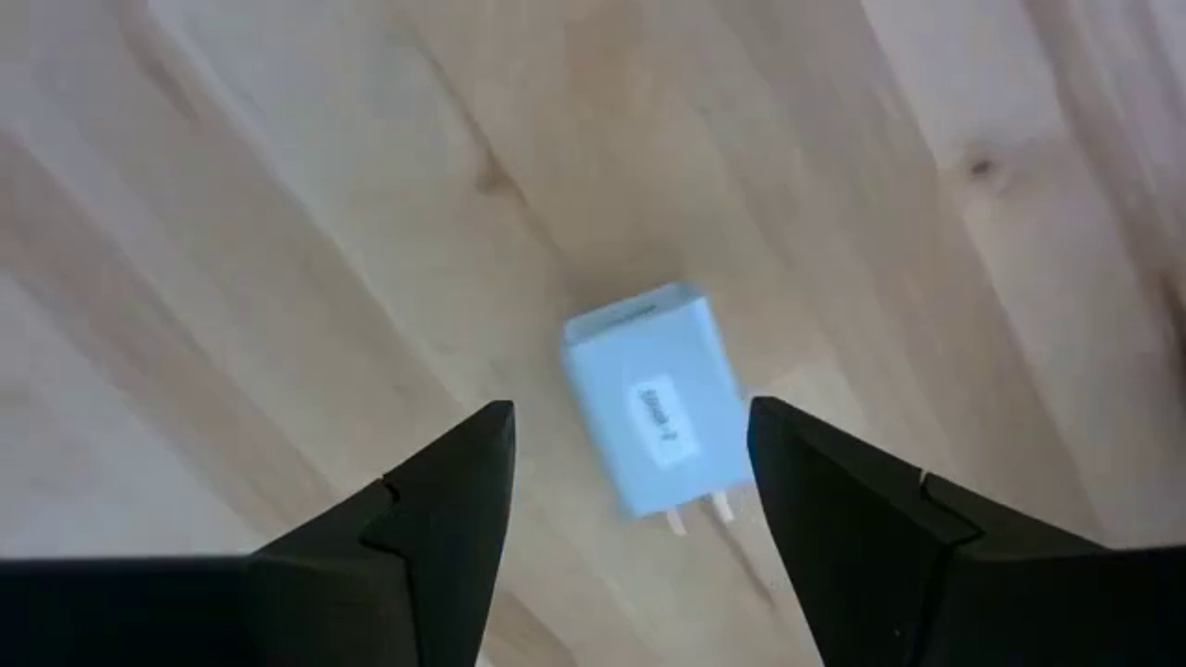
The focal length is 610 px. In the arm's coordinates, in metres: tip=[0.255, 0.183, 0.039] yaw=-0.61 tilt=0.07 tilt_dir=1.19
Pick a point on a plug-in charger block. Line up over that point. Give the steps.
Plug-in charger block: pixel (649, 369)
Going straight down, the gripper lands at: (637, 379)
Gap right in the picture: about 0.002 m
Gap up in the picture: about 0.002 m
Picture right, in the arm's axes = (cos(yaw), sin(yaw)) = (cos(-0.61), sin(-0.61)) = (0.820, -0.573)
Picture up, in the arm's axes = (-sin(yaw), cos(yaw)) = (0.573, 0.820)
Move = gap right * picture right + gap up * picture up = 0.002 * (0.820, -0.573) + 0.002 * (0.573, 0.820) = (0.003, 0.000) m
Target = tip + move = (0.255, 0.183) + (0.003, 0.000) = (0.258, 0.183) m
Length of the move = sqrt(0.003^2 + 0.000^2) = 0.003 m
Lined up before moving (within 0.02 m)? 0.003 < 0.02, so yes
